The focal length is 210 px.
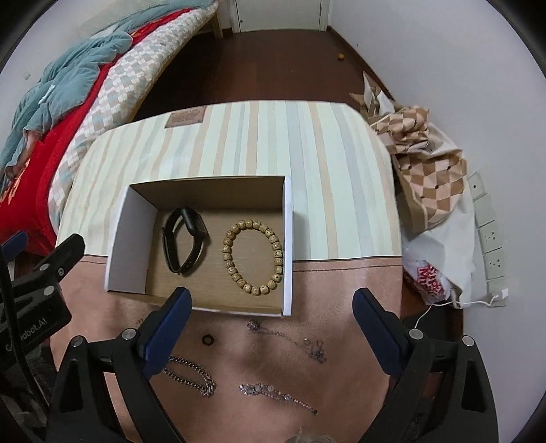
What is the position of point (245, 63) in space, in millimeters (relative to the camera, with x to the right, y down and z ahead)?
(-179, -1146, 1090)

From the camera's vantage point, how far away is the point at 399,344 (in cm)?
6.1

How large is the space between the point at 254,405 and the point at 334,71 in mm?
1573

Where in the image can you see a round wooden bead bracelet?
(252,257)

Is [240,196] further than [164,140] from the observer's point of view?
No

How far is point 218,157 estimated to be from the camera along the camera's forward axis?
0.281m

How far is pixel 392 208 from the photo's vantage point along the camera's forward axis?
0.246 m

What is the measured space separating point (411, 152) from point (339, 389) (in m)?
0.659

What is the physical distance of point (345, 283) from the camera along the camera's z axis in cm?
22.2

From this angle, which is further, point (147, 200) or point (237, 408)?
point (147, 200)

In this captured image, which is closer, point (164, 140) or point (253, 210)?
point (253, 210)

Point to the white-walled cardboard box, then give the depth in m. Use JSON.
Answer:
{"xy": [131, 238], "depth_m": 0.201}

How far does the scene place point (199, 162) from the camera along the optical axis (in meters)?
0.280

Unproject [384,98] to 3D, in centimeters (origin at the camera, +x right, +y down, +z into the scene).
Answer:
(44.6, -52.7, 62.3)

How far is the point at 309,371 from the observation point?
193mm

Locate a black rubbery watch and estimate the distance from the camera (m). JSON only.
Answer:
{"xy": [186, 244], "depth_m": 0.242}

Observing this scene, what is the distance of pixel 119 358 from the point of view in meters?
0.050

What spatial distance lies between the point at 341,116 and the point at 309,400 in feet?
1.326

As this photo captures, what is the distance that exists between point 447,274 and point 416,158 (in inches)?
15.28

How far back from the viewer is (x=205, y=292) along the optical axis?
0.224 metres

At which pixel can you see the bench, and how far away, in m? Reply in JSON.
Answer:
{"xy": [341, 170], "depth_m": 0.265}
